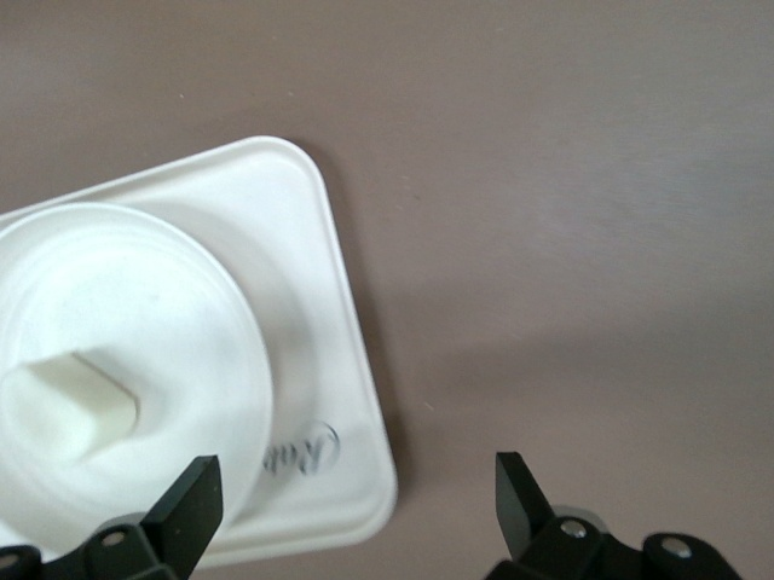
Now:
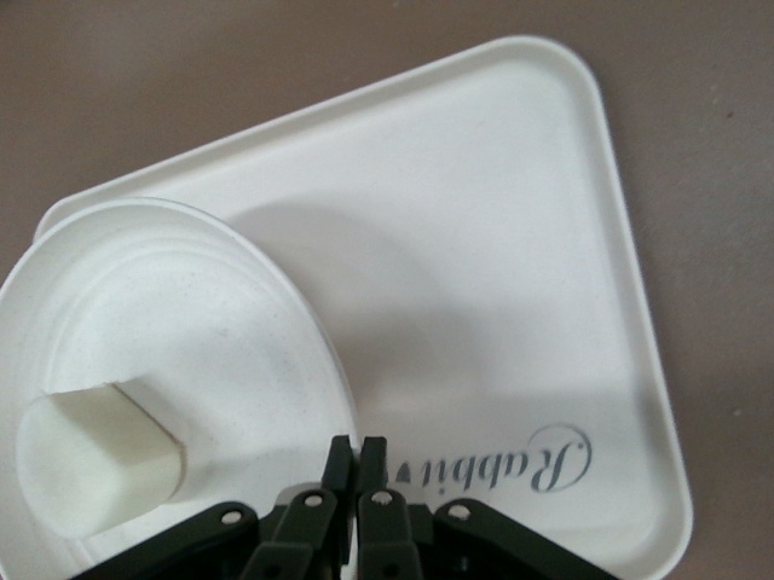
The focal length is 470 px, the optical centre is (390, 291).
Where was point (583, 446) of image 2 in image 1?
[333, 438]
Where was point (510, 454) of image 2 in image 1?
[283, 447]
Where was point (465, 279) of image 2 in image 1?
[242, 318]
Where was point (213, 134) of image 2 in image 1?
[35, 197]
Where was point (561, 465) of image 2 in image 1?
[319, 454]
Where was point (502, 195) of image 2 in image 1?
[265, 254]
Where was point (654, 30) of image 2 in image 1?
[365, 132]
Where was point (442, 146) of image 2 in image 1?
[220, 215]
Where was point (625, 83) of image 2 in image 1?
[348, 170]
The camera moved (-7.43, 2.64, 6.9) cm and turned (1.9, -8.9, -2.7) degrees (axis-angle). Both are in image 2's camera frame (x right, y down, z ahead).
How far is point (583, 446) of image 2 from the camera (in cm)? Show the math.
Same point in image 1: (333, 438)
Lens distortion: small
Without the rotation = (333, 438) rotated by (-1.9, 8.9, 2.7) degrees = (399, 453)
Disparity in x = 399 − 583 = -184 px
Pixels from centre = 399 − 390 = 9 px
Depth = (focal length × move right − pixels from centre × move ahead) ÷ disparity = (470 × (-7.43) − 9 × 6.9) ÷ (-184) = (-3492.1 − 62.1) ÷ (-184) = -3554.2 ÷ (-184) = 19.3 cm
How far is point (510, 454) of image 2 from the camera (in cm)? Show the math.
Same point in image 1: (283, 447)
Lens distortion: small
Without the rotation = (283, 447) rotated by (-1.9, 8.9, 2.7) degrees = (350, 457)
Disparity in x = 350 − 510 = -160 px
Pixels from centre = 350 − 390 = -40 px
Depth = (focal length × move right − pixels from centre × move ahead) ÷ disparity = (470 × (-7.43) − (-40) × 6.9) ÷ (-160) = (-3492.1 − (-276)) ÷ (-160) = -3216.1 ÷ (-160) = 20.1 cm
